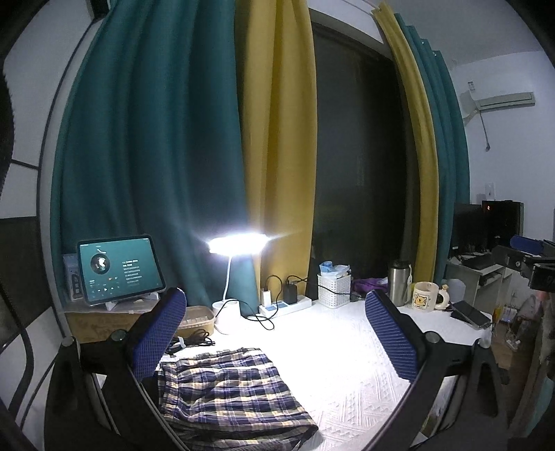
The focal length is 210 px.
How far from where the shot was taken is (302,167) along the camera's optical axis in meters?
0.67

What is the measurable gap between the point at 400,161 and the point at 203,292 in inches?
43.62

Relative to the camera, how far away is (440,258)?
89.3 centimetres

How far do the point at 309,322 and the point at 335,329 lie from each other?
0.293ft

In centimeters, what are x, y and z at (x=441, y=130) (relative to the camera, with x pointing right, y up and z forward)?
(91.6, 55.1, 80.8)

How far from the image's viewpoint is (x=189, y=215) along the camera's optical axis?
0.58m

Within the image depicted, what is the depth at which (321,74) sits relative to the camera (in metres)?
0.79

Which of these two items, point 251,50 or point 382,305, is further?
point 251,50

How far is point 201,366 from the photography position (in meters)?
0.37

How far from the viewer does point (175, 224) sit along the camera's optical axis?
0.54m

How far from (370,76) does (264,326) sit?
4.479ft

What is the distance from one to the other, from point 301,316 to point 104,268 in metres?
0.64

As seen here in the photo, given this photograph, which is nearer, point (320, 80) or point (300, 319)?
point (300, 319)

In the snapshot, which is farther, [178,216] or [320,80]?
[320,80]

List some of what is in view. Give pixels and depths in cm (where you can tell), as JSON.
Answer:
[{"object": "steel flask", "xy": [399, 282], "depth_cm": 62.4}, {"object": "white textured table cover", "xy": [340, 367], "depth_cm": 40.7}, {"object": "phone", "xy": [470, 314]}, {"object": "plaid pants", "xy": [235, 392], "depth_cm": 32.3}, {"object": "white basket", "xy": [333, 289], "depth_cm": 70.2}, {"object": "mug", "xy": [425, 295], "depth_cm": 55.1}]

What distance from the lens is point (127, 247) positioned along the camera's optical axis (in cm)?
49.6

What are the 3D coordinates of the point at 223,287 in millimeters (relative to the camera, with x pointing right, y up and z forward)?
(-161, -177, 635)

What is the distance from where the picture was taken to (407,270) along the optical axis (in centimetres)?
60.7
